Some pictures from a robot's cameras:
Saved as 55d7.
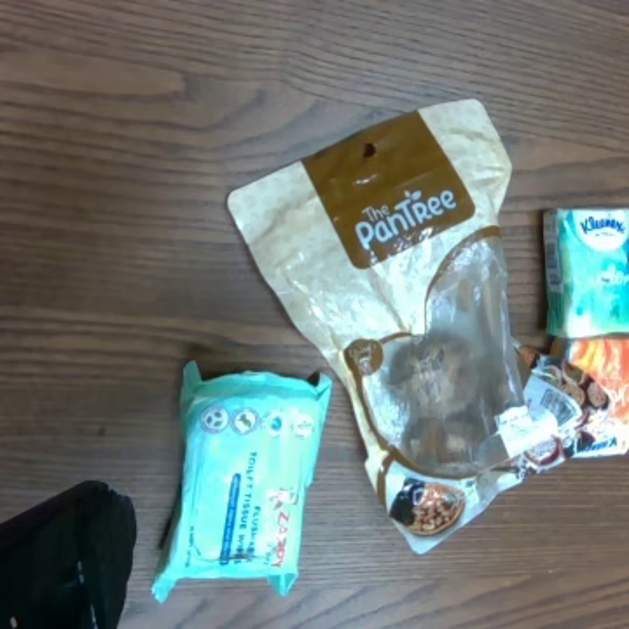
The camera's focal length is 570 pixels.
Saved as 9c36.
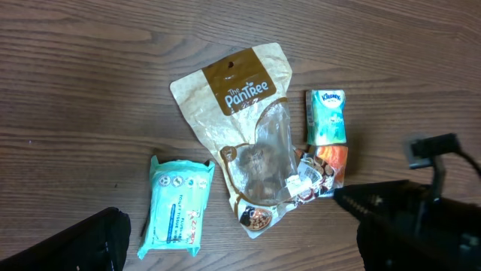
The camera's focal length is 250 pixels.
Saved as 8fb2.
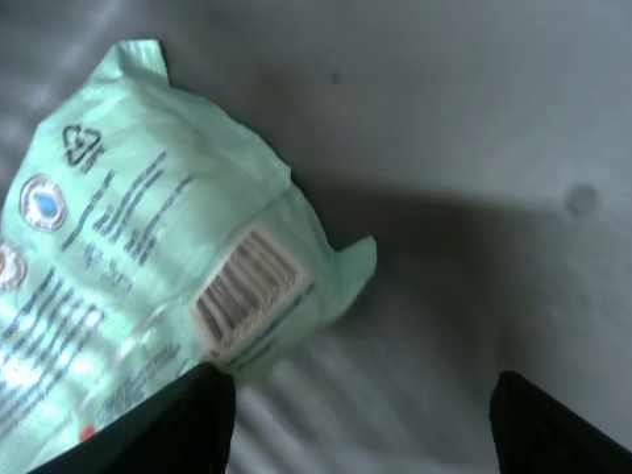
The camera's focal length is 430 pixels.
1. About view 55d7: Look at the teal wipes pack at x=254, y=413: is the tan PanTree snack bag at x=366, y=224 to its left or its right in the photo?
right
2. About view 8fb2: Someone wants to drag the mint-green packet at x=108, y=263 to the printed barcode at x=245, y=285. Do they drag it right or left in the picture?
right
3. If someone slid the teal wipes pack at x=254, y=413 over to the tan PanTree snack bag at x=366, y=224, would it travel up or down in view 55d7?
up
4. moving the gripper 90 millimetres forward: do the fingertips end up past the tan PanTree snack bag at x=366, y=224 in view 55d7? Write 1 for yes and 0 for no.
0
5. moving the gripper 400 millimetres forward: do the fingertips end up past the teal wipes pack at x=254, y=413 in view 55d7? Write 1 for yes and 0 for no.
1
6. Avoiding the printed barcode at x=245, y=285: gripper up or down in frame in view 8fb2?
down
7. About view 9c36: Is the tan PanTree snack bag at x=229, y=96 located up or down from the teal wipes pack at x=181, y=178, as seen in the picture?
up
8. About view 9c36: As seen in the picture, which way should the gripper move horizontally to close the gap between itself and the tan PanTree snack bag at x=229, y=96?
left
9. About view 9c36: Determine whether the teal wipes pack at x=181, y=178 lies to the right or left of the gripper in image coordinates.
left
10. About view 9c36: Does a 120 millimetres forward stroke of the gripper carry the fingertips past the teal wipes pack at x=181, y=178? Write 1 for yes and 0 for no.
0
